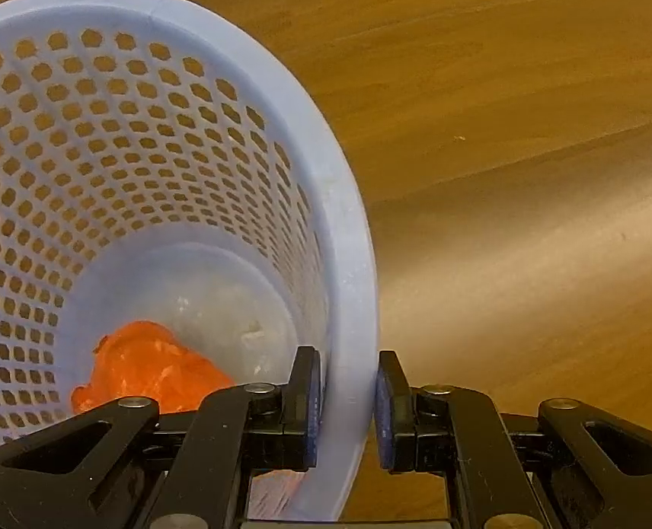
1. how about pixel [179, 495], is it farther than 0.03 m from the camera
yes
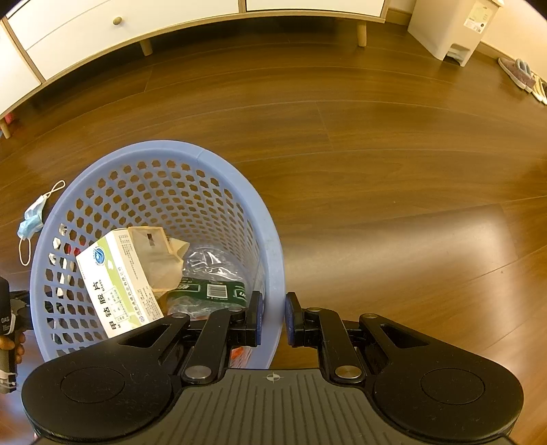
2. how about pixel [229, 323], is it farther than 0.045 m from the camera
yes
